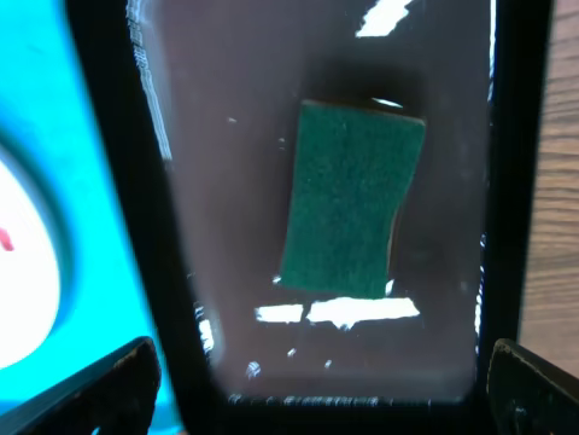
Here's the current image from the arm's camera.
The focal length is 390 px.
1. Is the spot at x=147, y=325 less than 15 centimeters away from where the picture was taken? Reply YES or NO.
NO
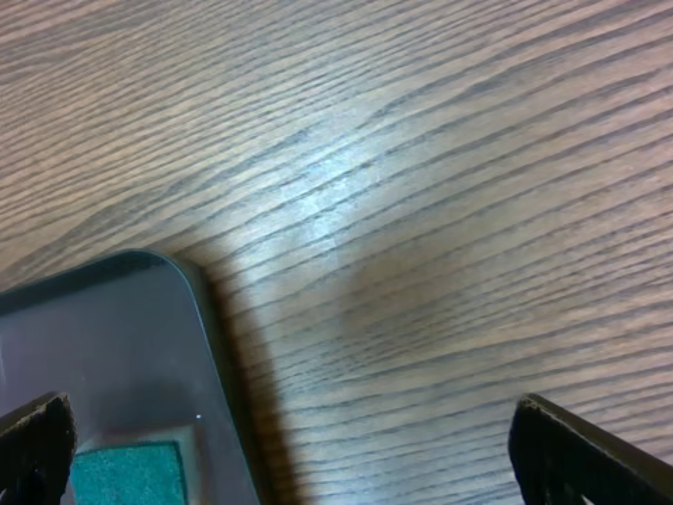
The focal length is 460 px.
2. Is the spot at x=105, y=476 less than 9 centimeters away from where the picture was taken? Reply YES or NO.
NO
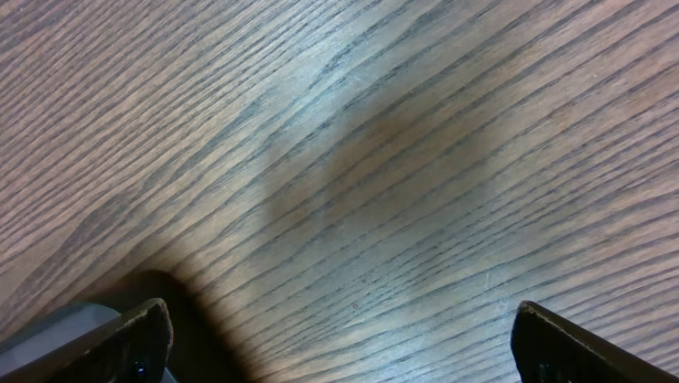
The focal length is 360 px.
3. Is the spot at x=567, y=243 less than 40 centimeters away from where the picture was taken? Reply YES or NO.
YES
